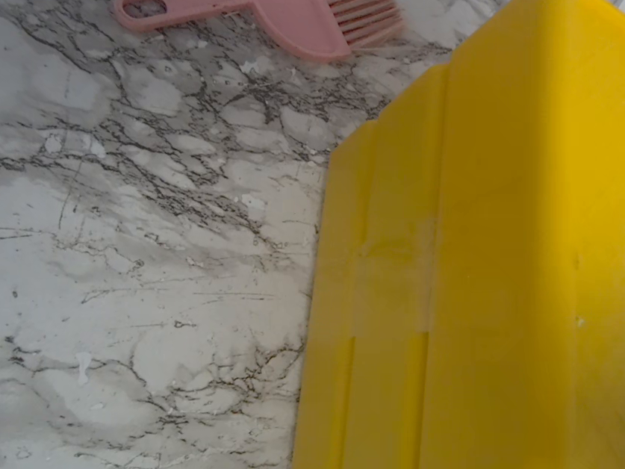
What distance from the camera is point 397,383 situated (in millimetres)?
209

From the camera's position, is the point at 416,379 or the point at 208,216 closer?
the point at 416,379

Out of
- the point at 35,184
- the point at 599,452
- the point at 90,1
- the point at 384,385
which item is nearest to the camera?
the point at 599,452

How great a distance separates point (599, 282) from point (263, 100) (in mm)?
263

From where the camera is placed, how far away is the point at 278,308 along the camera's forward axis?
34.2 cm

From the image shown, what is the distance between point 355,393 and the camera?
25.1cm

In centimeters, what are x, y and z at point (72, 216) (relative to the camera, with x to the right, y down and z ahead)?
(-11.9, -0.8, 31.5)

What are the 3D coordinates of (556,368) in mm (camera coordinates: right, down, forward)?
(72, 38, 136)

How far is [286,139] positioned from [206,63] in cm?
6.3

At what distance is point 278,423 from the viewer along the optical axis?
329 millimetres

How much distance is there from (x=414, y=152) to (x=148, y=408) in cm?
19.8

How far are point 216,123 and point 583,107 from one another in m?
0.242

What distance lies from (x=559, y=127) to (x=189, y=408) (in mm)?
254

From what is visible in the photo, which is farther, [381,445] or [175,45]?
[175,45]

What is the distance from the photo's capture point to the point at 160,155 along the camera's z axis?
33.4cm

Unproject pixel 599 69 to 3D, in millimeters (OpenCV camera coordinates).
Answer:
(103, -57, 163)

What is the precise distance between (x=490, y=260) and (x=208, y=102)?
237mm

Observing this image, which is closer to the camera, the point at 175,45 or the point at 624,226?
the point at 624,226

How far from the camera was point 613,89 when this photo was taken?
16.5cm

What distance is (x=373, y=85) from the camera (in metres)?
0.393

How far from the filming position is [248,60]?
0.362 m

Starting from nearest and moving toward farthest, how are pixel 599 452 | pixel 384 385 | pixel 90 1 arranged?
pixel 599 452 → pixel 384 385 → pixel 90 1

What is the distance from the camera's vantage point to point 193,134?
343 millimetres
